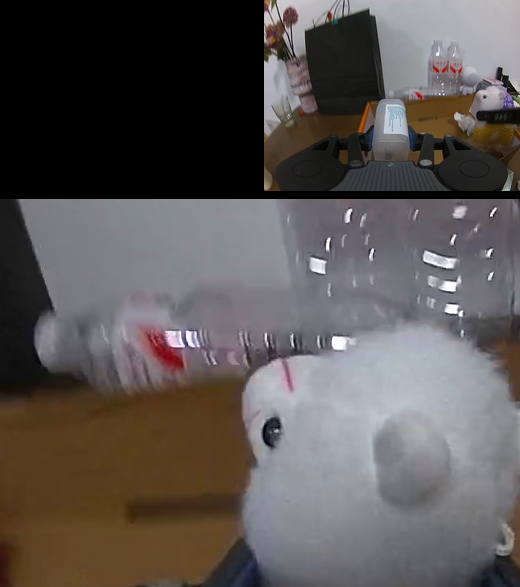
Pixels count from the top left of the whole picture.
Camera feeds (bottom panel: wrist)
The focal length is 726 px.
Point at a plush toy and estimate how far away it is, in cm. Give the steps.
Location: (384, 471)
Opposite edges: (245, 536), (511, 542)
Apparent size = sqrt((511 - 245)**2 + (542 - 536)**2) = 266 px
True size ~ 4.6 cm
Distance = focal length * true size / apparent size = 726 * 4.6 / 266 = 12.6 cm
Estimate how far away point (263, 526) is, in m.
0.121
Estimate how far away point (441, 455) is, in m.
0.114
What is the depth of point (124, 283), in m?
0.450
